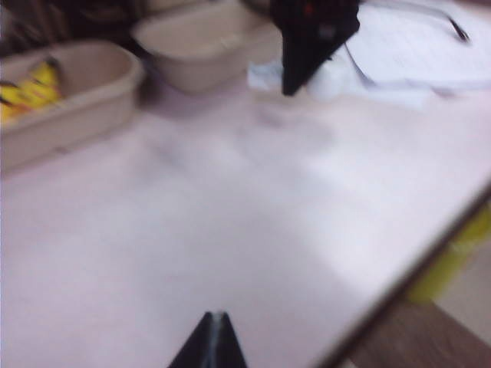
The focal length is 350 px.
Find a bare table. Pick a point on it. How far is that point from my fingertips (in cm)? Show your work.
Where the fingertips would meet: at (217, 324), depth ≈ 9.5 cm
Bare table: at (231, 231), depth ≈ 23.7 cm
Ahead = object depth - fingertip depth = 23.7 - 9.5 = 14.2 cm
Right of the fingertips ≈ -0.5 cm
Down from the fingertips ≈ -0.6 cm
Total distance = sqrt(ahead^2 + right^2 + down^2) = sqrt(14.2^2 + (-0.5)^2 + (-0.6)^2) = 14.2 cm
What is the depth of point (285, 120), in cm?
33.0
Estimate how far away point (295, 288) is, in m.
0.206
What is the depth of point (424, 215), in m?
0.245
